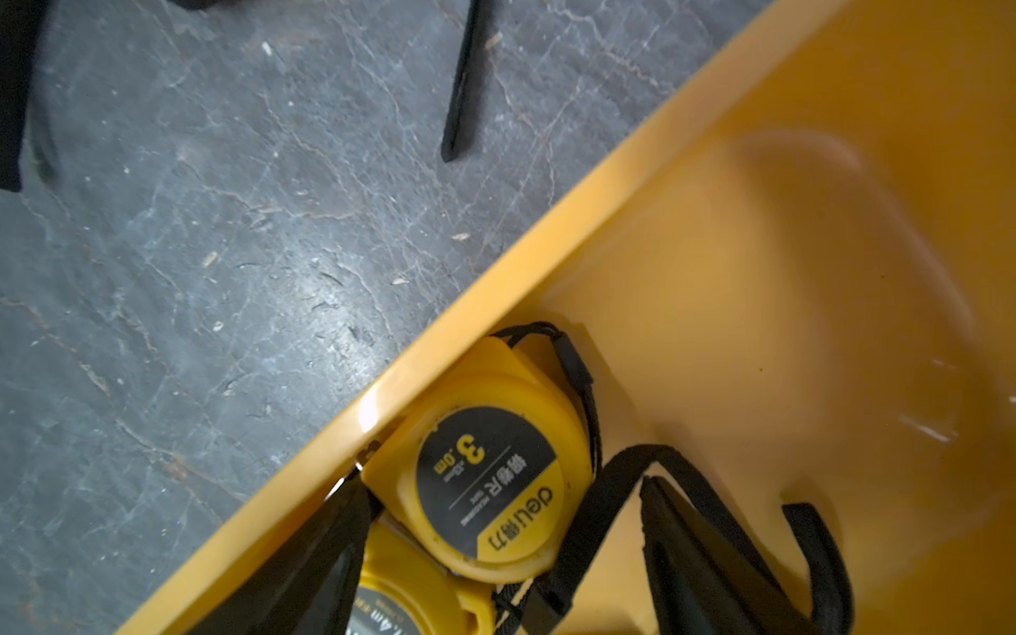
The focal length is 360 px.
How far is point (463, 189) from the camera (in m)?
0.113
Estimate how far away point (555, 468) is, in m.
0.094
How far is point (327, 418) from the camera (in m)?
0.128
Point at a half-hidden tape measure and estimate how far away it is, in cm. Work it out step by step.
Location: (481, 470)
Opposite edges: (422, 544), (590, 376)
Size in pixels = √((590 − 422)² + (544 − 376)²) = 238 px
Actual size ≈ 6.6 cm
Depth = focal length × actual size ÷ size in pixels = 360 × 6.6 ÷ 238 = 10.0 cm
